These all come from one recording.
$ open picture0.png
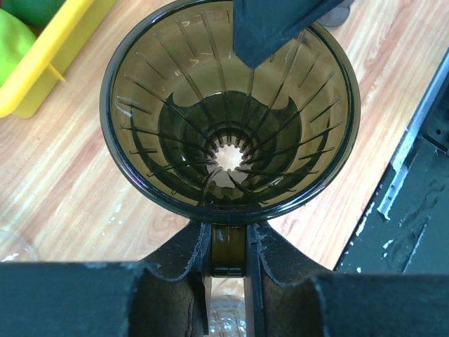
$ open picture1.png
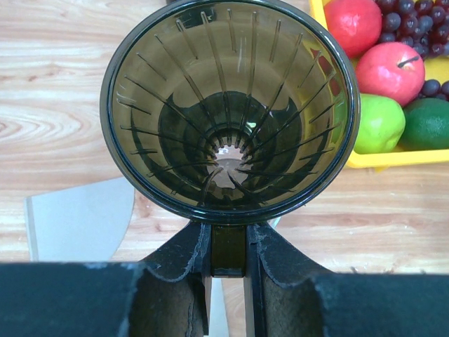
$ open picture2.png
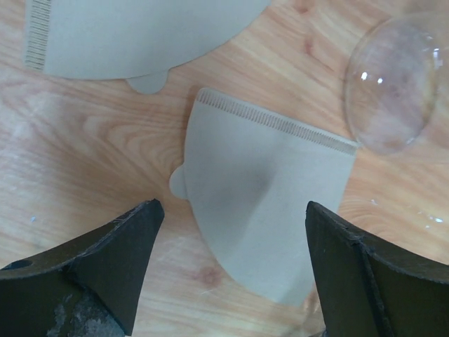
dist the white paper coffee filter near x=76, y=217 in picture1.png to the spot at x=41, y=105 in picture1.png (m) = 0.15
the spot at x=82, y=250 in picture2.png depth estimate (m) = 0.09
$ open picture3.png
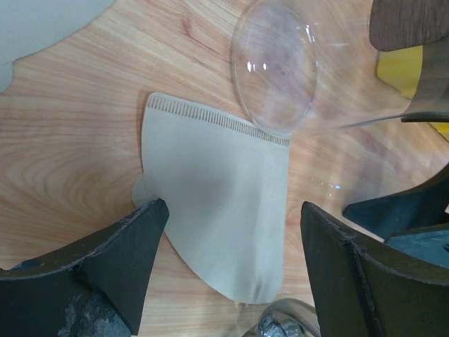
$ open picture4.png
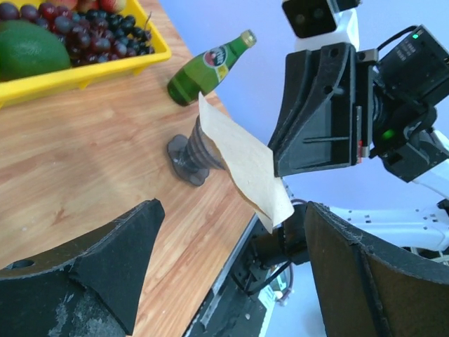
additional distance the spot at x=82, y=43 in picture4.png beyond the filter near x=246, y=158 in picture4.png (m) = 0.20
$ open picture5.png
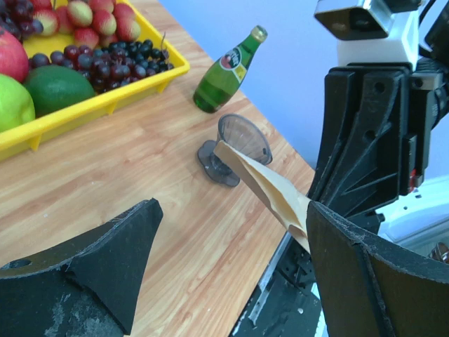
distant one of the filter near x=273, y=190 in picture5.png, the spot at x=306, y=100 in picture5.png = spot at x=306, y=100 in picture5.png
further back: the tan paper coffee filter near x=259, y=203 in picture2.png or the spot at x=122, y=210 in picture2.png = tan paper coffee filter near x=259, y=203 in picture2.png
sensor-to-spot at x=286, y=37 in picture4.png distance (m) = 0.70
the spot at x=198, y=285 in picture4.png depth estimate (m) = 0.43
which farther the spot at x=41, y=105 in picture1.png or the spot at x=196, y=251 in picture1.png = spot at x=41, y=105 in picture1.png
